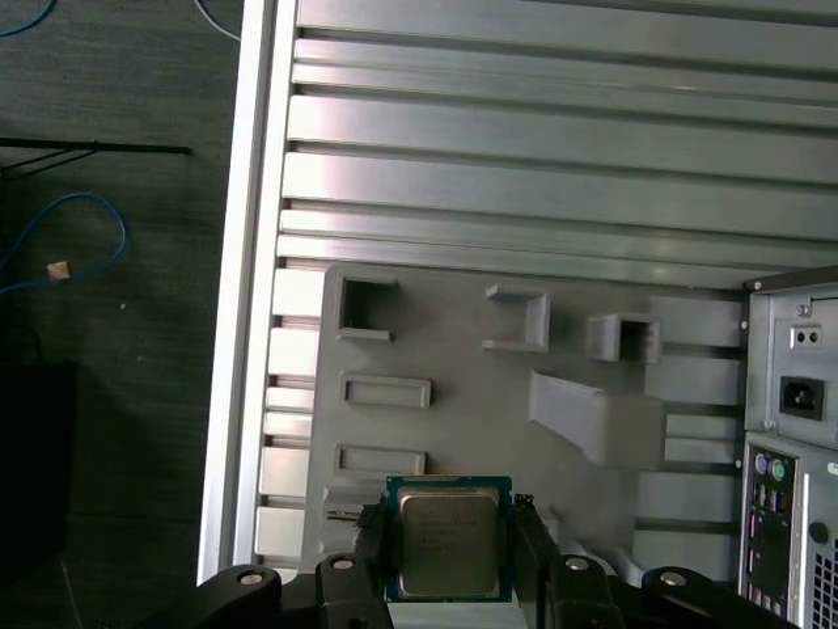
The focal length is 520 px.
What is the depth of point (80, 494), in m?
1.174
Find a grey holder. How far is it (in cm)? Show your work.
Pixel: (618, 429)
Edge pixels: (588, 458), (603, 391)
Size in the image = √((603 − 588)² + (458 − 391)²) = 69 px
Real size ≈ 2.8 cm
Distance from the camera = focal length × real size ÷ size in the image = 520 × 2.8 ÷ 69 = 21.1 cm
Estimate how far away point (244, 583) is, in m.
0.101
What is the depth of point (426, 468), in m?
0.339
